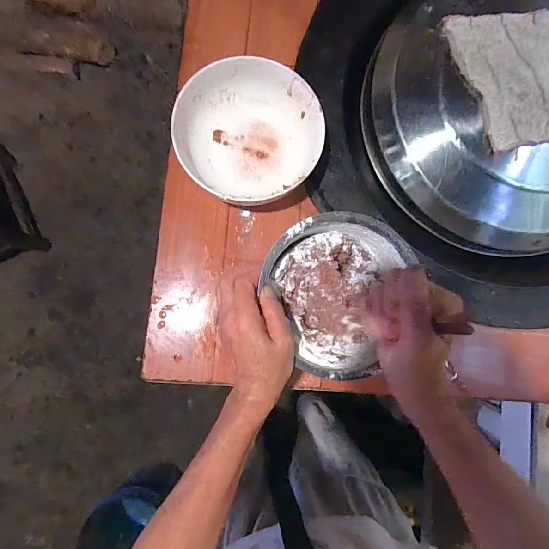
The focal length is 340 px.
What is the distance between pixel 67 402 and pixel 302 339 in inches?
45.92

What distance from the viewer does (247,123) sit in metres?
0.494

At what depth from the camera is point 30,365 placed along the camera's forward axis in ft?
3.827

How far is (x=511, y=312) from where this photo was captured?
0.489 m

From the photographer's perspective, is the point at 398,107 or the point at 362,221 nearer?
the point at 362,221

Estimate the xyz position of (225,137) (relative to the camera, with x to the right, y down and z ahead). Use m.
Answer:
(-0.070, -0.195, 0.483)

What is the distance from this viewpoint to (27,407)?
116.3cm

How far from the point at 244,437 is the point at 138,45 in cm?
160.7

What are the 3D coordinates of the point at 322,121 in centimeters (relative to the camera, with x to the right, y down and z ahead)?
(6.1, -19.2, 42.6)

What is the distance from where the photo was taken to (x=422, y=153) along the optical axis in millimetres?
478

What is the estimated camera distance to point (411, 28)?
476 millimetres

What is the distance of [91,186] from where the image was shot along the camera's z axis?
49.16 inches

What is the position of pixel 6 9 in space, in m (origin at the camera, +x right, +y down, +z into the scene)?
(-1.050, -1.040, 1.328)

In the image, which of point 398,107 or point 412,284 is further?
point 398,107

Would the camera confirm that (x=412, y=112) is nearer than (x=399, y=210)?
Yes

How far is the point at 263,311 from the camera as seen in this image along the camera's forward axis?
33.9cm

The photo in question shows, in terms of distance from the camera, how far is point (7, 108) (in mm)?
1261

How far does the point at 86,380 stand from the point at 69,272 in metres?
0.387

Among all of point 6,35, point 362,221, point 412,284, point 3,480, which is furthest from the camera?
point 6,35

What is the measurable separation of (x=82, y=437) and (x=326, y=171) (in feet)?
4.042

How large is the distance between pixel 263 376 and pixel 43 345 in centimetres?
118.1

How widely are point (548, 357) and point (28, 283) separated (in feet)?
4.714

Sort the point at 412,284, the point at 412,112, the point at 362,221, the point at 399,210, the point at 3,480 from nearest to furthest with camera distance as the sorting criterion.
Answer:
the point at 412,284, the point at 362,221, the point at 412,112, the point at 399,210, the point at 3,480
